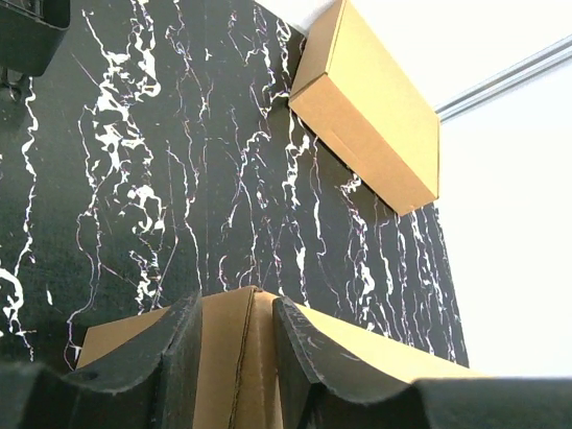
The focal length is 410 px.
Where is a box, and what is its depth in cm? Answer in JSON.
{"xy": [352, 93], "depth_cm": 49.8}
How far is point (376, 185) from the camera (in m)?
0.583
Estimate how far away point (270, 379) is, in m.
0.147
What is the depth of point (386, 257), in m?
0.572
